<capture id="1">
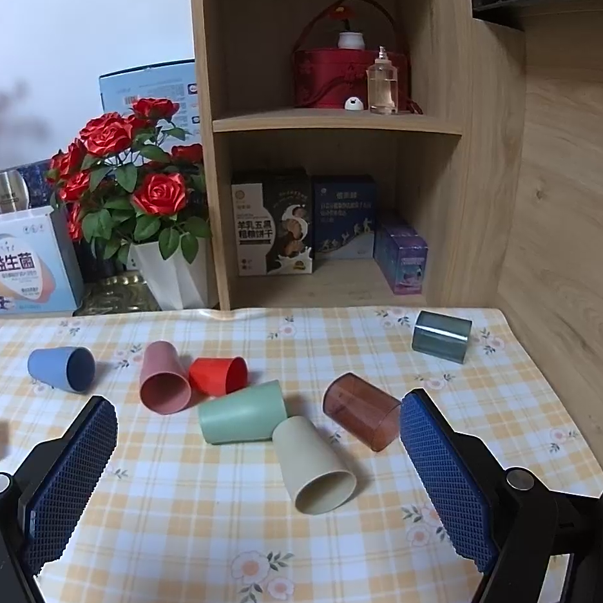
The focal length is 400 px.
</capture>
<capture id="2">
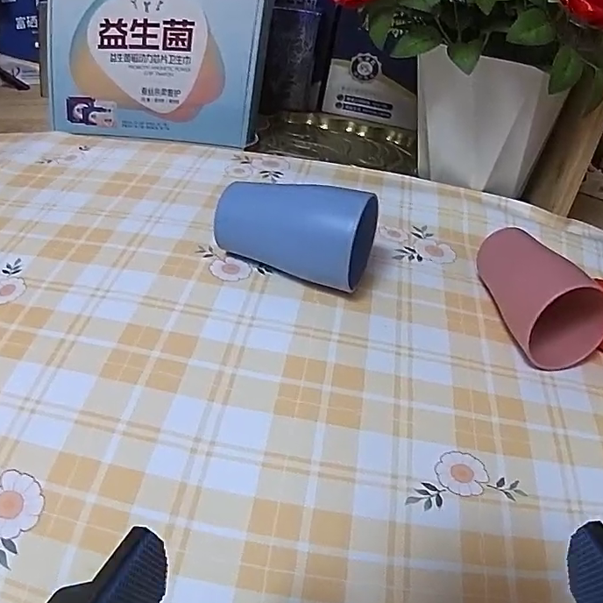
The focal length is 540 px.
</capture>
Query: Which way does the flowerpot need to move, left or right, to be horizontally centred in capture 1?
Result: Right.
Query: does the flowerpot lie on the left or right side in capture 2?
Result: Right.
